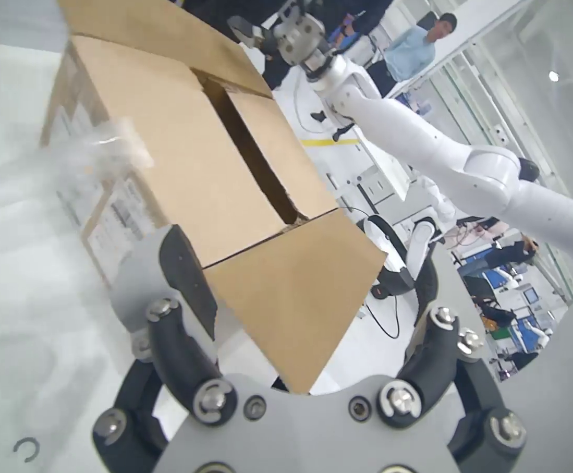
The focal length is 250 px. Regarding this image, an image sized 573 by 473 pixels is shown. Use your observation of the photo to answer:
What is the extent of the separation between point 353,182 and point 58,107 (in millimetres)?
1677

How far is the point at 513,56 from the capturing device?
13.775 ft

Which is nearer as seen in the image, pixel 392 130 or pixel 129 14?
pixel 129 14

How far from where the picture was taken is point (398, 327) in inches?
86.64

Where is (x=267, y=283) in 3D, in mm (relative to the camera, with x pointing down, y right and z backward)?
(41, -16, -220)

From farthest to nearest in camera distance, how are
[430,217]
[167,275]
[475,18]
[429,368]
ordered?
[475,18]
[430,217]
[167,275]
[429,368]

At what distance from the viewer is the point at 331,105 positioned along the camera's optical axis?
445 mm

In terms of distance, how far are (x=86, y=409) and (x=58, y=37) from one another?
5.255ft

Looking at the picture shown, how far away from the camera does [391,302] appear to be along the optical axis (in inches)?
92.24

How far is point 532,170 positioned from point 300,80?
306.6 centimetres

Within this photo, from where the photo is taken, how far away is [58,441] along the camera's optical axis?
208 millimetres

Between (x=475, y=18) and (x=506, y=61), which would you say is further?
(x=506, y=61)

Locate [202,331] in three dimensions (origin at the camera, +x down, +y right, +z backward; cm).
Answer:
(3.2, -2.8, -8.7)

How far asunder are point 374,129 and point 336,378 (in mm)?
1398

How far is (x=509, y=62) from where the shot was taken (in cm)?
427.5

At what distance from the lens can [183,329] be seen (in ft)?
0.254

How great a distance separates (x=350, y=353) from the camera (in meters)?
1.577

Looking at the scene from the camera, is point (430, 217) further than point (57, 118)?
Yes

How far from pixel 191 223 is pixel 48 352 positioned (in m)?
0.186

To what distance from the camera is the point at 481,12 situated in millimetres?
3485

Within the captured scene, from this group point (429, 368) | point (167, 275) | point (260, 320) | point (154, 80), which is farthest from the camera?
point (154, 80)

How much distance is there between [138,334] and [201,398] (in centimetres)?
4.0

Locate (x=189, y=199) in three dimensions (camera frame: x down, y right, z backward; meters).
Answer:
(-0.031, -0.080, -0.213)
